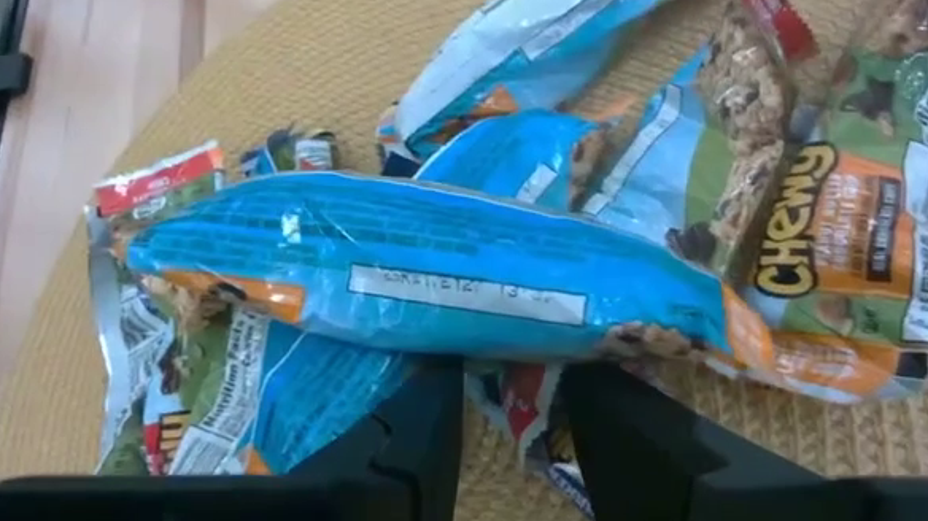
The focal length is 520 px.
### In the eye-in-hand camera, how far vertically is the white label near (429,288) from the gripper's approach line?
2.2 centimetres up

### Does the white label near (429,288) lie left or right of the jaws?
Left

